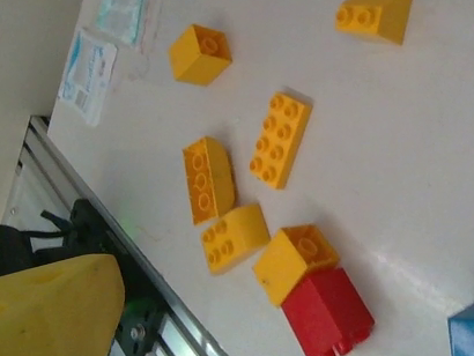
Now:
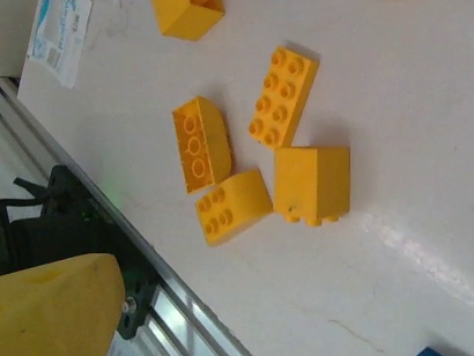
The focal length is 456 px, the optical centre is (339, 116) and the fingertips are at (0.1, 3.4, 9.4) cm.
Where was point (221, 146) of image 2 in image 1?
[225, 181]
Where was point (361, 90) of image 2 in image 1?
[348, 132]
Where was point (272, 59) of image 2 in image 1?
[270, 103]
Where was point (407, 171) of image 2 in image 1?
[388, 207]
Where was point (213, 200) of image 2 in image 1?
[216, 232]
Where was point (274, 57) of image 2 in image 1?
[272, 101]
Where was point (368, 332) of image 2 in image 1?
out of view
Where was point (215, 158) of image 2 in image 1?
[219, 193]
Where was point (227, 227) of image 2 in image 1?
[228, 257]
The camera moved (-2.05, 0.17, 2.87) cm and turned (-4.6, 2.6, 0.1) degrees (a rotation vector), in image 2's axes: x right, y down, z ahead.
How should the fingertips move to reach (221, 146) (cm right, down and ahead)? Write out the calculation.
In image 1: (225, 181)
Lens distortion: small
Corrected for the turn = (225, 181) rotated by (4.6, -2.6, -0.1) degrees = (204, 145)
Shift in x = 204 − 221 = -17 px
Pixels from centre = 204 − 339 = -135 px
Depth = (focal length × move right − pixels from centre × move ahead) ÷ shift = (456 × (-2.05) − (-135) × 2.87) ÷ (-17) = (-934.8 − (-387.45)) ÷ (-17) = -547.35 ÷ (-17) = 32.2 cm
Right of the camera = (x − centre x) × depth ÷ focal length = (221 − 339) × 32.2 ÷ 456 = -8.3 cm
Down from the camera = (y − centre y) × depth ÷ focal length = (146 − 116) × 32.2 ÷ 456 = 2.1 cm
Offset = (right, down, depth) − fingertips = (-8.3, 2.1, 32.2) − (0.1, 3.4, 9.4) = (-8.4, -1.3, 22.8) cm
Between the fingers? no
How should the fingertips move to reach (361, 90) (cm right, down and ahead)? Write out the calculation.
In image 1: (348, 132)
Lens distortion: small
Corrected for the turn = (348, 132) rotated by (4.6, -2.6, -0.1) degrees = (327, 95)
Shift in x = 327 − 361 = -34 px
Pixels from centre = 327 − 339 = -12 px
Depth = (focal length × move right − pixels from centre × move ahead) ÷ shift = (456 × (-2.05) − (-12) × 2.87) ÷ (-34) = (-934.8 − (-34.44)) ÷ (-34) = -900.36 ÷ (-34) = 26.5 cm
Right of the camera = (x − centre x) × depth ÷ focal length = (361 − 339) × 26.5 ÷ 456 = 1.3 cm
Down from the camera = (y − centre y) × depth ÷ focal length = (90 − 116) × 26.5 ÷ 456 = -1.5 cm
Offset = (right, down, depth) − fingertips = (1.3, -1.5, 26.5) − (0.1, 3.4, 9.4) = (1.2, -4.9, 17.1) cm
Between the fingers? no
